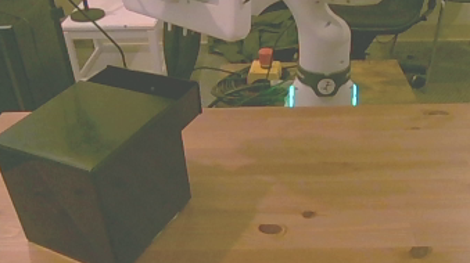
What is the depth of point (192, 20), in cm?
68.8
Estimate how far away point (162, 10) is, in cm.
71.3
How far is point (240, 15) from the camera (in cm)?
65.3
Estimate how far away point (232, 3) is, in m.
0.643
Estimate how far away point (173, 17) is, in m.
0.705
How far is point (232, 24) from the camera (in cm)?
65.2
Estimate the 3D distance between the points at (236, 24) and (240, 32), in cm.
1.4
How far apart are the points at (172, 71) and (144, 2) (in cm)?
9.8
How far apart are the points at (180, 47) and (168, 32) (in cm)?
2.8
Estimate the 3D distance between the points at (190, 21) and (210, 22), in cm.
3.2
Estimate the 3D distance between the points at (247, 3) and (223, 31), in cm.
4.4
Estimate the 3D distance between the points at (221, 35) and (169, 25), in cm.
9.3
